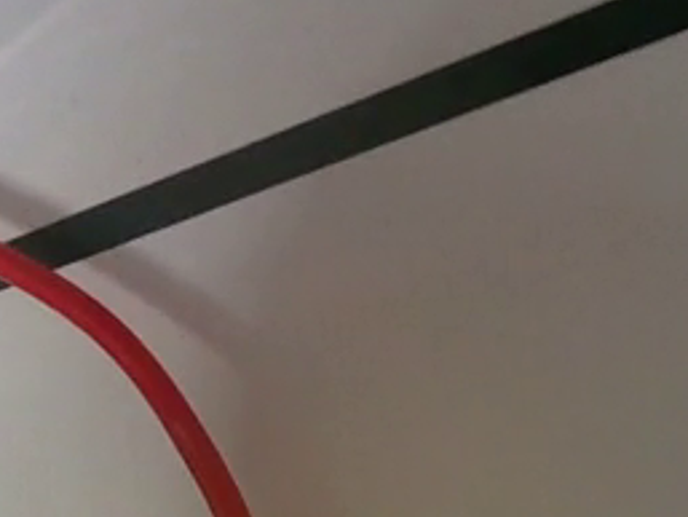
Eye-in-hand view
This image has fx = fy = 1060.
Question: What's the depth to the spot at pixel (654, 97) (inches)?
Answer: 3.1 inches

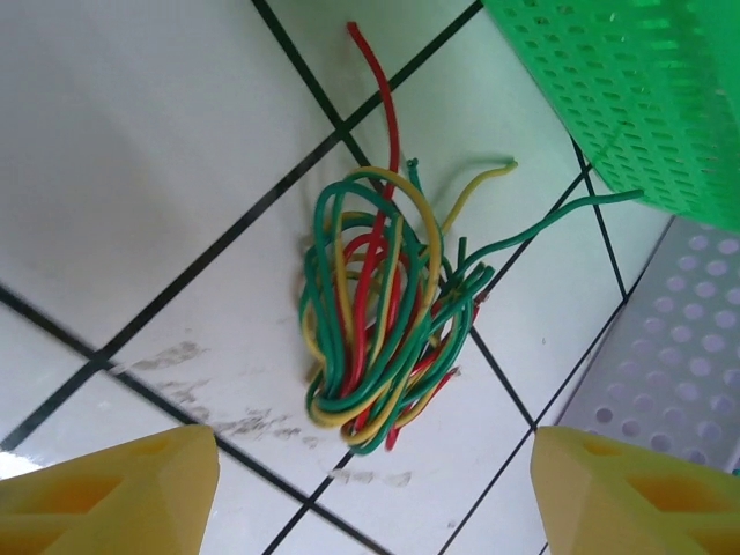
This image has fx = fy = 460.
Question: What's the depth to the spot at pixel (559, 404) (inches)?
Answer: 10.5 inches

